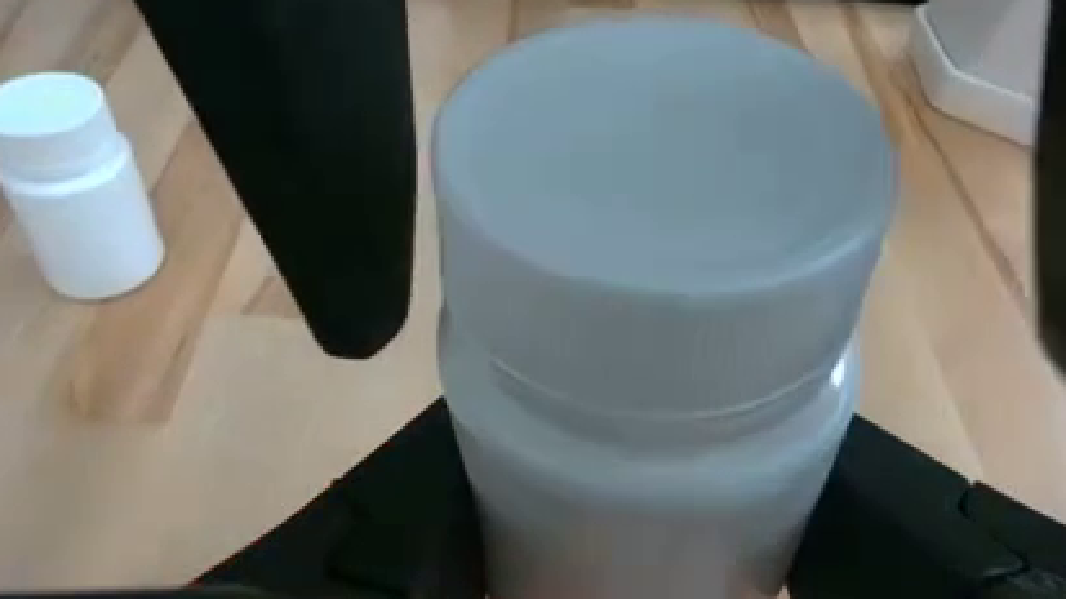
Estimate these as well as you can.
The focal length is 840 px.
1. Does the bottle @ column 68, row 171 appear somewhere other than left of the photo's centre?
No
2. If the image were flipped left-to-right, on which side of the bottle @ column 68, row 171 would the cap @ column 664, row 169 be, right or left?
Left
